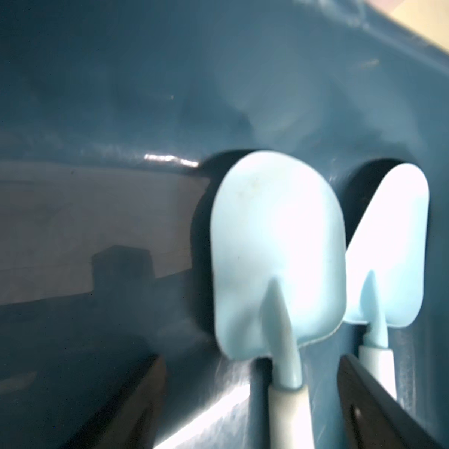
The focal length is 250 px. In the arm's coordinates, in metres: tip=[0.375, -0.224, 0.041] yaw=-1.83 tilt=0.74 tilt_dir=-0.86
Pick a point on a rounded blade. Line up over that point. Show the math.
Rounded blade: pixel (275, 249)
Spot straight below the gripper: (238, 356)
Error right in the picture ≈ 0.020 m
Error up in the picture ≈ 0.042 m
Picture right, in the arm's axes = (cos(yaw), sin(yaw)) = (cos(-1.83), sin(-1.83)) = (-0.256, -0.967)
Picture up, in the arm's axes = (-sin(yaw), cos(yaw)) = (0.967, -0.256)
Move = error right · picture right + error up · picture up = 0.020 · (-0.256, -0.967) + 0.042 · (0.967, -0.256) = (0.035, -0.030) m
Goal = tip + move = (0.375, -0.224) + (0.035, -0.030) = (0.410, -0.254) m
Distance to move = √(0.035² + (-0.030)²) = 0.046 m
Lined up to begin with (within 0.02 m)? 0.046 ≥ 0.02, so no
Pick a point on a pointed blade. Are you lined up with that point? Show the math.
Pointed blade: pixel (392, 249)
Spot straight below the gripper: (238, 356)
Error right in the picture ≈ 0.101 m
Error up in the picture ≈ 0.042 m
Picture right, in the arm's axes = (cos(yaw), sin(yaw)) = (cos(-1.83), sin(-1.83)) = (-0.256, -0.967)
Picture up, in the arm's axes = (-sin(yaw), cos(yaw)) = (0.967, -0.256)
Move = error right · picture right + error up · picture up = 0.101 · (-0.256, -0.967) + 0.042 · (0.967, -0.256) = (0.015, -0.108) m
Goal = tip + move = (0.375, -0.224) + (0.015, -0.108) = (0.390, -0.332) m
Distance to move = √(0.015² + (-0.108)²) = 0.109 m
Lined up (within 0.02 m)? 0.109 ≥ 0.02, so no
